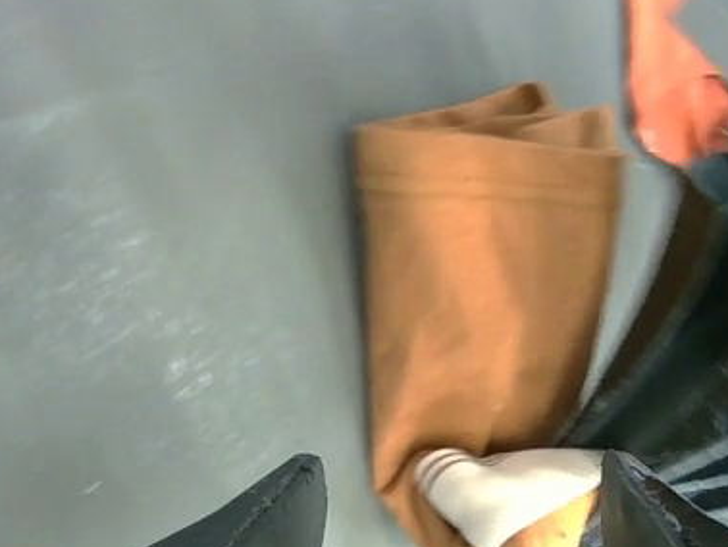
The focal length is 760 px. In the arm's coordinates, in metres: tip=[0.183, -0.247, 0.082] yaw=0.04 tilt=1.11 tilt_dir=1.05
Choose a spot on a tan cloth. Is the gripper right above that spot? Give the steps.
Tan cloth: at (490, 191)
Spot straight below the gripper: (269, 446)
Offset right in the image ≈ 0.052 m
Offset up in the image ≈ 0.070 m
Image right, in the arm's axes = (cos(yaw), sin(yaw)) = (cos(0.04), sin(0.04)) = (0.999, 0.040)
Image up, in the arm's axes = (-sin(yaw), cos(yaw)) = (-0.040, 0.999)
Move = offset right × image right + offset up × image up = 0.052 × (0.999, 0.040) + 0.070 × (-0.040, 0.999) = (0.049, 0.072) m
Goal = tip + move = (0.183, -0.247) + (0.049, 0.072) = (0.232, -0.175) m
Distance to move = √(0.049² + 0.072²) = 0.087 m
Lined up (within 0.02 m)? 0.087 ≥ 0.02, so no
